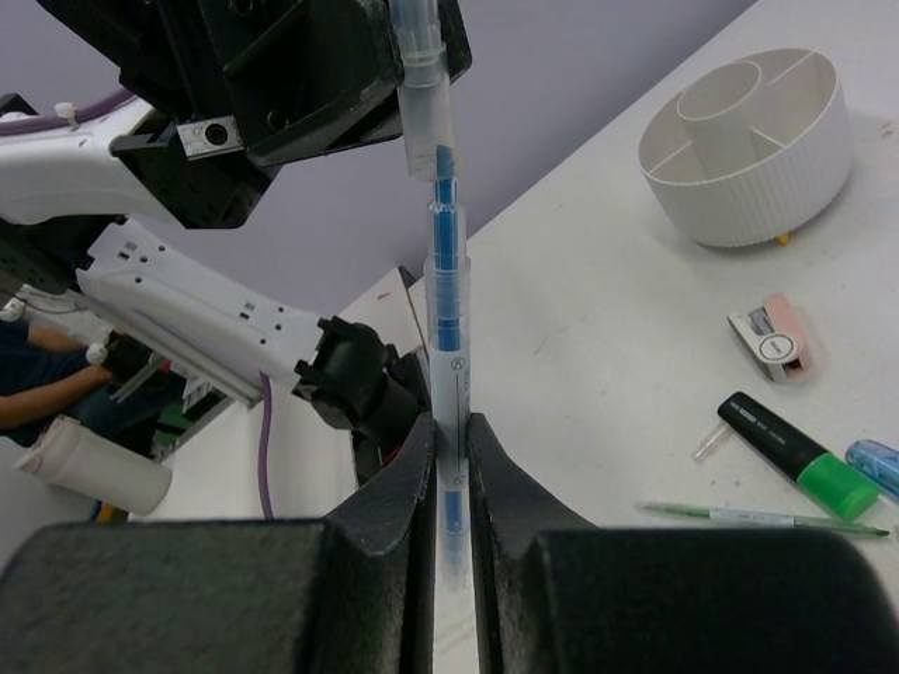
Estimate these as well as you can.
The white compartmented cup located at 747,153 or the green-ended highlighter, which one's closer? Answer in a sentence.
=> Comparing how far the green-ended highlighter and the white compartmented cup located at 747,153 are from the camera, the nearer is the green-ended highlighter.
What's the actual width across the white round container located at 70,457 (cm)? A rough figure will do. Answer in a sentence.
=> A grasp on the white round container located at 70,457 requires a jaw opening of about 8 centimetres.
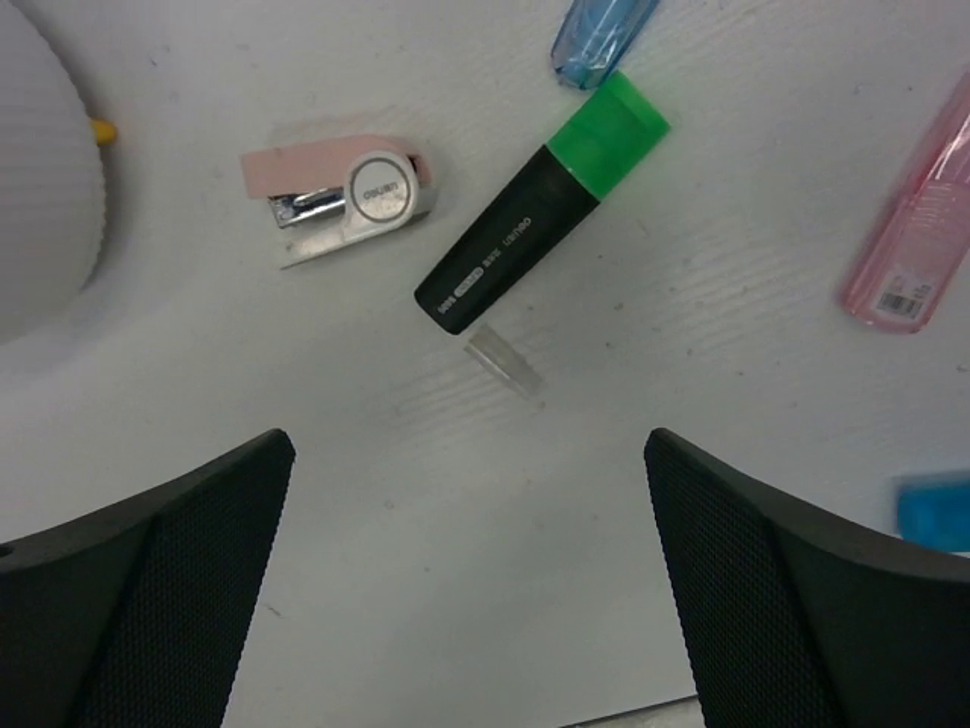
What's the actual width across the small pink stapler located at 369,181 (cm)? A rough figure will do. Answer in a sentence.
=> A grasp on the small pink stapler located at 369,181 requires a jaw opening of about 3 centimetres.
